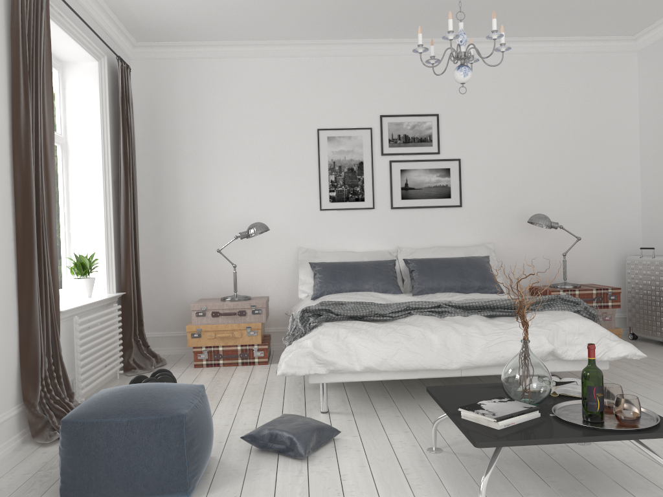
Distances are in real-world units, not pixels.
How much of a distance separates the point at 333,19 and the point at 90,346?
3.39m

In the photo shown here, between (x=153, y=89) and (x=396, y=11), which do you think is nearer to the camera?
(x=396, y=11)

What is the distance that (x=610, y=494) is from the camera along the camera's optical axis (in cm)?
231

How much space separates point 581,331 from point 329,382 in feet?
5.21

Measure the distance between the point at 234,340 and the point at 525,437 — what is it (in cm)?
326

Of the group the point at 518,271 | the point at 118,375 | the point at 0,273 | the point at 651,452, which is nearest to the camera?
the point at 651,452

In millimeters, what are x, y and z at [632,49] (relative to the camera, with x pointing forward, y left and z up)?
(5859, -3075, 2032)

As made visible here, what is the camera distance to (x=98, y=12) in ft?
15.2

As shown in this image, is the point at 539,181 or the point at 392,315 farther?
the point at 539,181

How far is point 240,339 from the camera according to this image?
196 inches

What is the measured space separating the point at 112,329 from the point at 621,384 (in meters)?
3.75

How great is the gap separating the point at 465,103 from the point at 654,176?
199 cm

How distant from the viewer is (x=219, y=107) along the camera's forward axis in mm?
5646

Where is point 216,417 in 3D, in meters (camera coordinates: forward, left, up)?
(3.53, 0.71, -1.04)

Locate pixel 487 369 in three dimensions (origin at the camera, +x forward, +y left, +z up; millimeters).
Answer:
(3504, -950, -737)

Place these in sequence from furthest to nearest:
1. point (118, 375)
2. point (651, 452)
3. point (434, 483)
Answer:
1. point (118, 375)
2. point (434, 483)
3. point (651, 452)

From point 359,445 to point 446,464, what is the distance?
1.58 feet

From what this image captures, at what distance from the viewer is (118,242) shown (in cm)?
504

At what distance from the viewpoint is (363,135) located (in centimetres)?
573

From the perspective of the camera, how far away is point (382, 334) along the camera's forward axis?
3484mm

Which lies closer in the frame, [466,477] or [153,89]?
[466,477]

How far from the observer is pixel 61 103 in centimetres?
471

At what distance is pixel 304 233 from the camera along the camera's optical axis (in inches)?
225
